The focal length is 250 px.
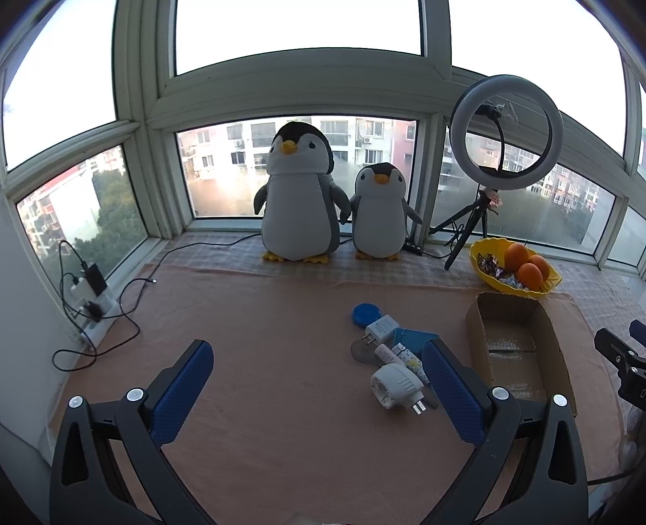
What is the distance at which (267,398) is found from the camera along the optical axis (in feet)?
1.020

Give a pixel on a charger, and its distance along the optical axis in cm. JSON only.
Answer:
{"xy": [381, 329], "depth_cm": 37.7}

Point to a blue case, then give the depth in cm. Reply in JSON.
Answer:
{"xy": [413, 337], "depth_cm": 36.7}

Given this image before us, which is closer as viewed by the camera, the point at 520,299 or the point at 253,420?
the point at 253,420

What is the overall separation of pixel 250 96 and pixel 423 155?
39.8 cm

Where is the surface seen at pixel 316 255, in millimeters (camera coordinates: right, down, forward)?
(-4, -31, 560)

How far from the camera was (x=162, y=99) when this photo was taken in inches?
16.43

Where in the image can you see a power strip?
(102, 326)

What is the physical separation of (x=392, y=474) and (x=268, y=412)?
0.185 metres

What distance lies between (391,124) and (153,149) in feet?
2.012

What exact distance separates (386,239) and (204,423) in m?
0.486

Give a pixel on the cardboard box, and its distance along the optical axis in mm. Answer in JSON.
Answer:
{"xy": [480, 319], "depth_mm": 326}

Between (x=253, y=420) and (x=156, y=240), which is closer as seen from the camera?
(x=253, y=420)

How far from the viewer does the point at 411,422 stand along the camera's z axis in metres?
0.272

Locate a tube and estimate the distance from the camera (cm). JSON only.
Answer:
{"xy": [389, 356], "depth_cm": 34.4}

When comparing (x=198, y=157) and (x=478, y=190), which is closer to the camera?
(x=478, y=190)

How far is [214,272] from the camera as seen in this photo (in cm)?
53.1

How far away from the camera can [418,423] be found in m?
0.269

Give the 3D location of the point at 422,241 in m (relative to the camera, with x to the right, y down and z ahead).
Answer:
(0.267, -0.070, 0.591)

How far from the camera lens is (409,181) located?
22.03 inches

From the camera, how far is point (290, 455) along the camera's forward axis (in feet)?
0.807

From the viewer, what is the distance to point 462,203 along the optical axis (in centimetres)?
56.2

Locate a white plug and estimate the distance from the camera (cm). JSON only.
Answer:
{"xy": [395, 386], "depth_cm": 27.0}
